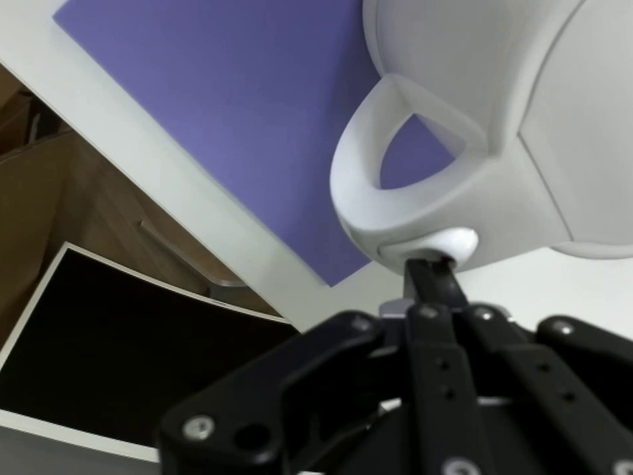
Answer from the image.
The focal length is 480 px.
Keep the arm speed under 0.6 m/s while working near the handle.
- How far is the small white switch at (461, 241) away from the dark framed panel at (135, 349)? Report lengths in cm. Answer in JSON.
- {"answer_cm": 92.2}
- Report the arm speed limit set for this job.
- 0.6 m/s
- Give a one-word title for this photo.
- Robotics
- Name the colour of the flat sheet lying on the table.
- The sheet is purple.
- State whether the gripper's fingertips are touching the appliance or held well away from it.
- The fingertips are up against the appliance.
